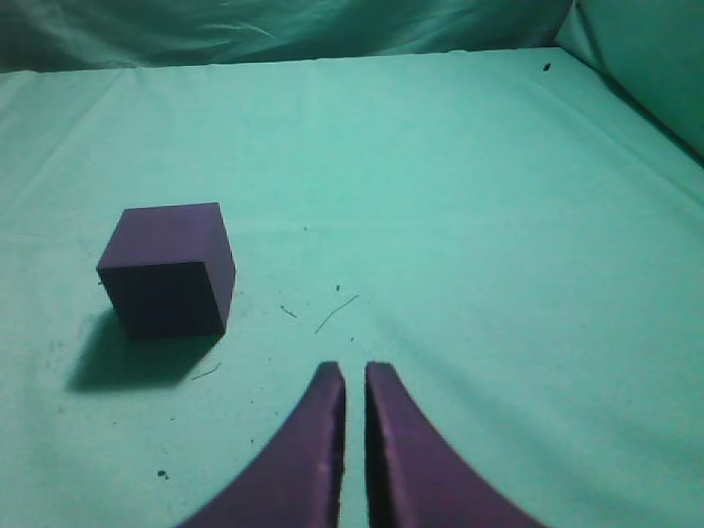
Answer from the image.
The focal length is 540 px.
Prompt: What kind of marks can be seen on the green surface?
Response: Small dark specks and scratches

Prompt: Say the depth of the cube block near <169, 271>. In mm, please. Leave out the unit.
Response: 277

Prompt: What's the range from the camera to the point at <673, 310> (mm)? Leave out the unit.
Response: 302

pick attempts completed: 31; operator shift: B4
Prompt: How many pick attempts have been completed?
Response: 31 pick attempts have been completed.

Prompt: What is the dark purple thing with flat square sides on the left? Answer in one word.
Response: Block

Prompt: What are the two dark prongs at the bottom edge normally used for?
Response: Gripping and picking things up

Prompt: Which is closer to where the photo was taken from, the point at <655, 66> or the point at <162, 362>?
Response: point at <162, 362>

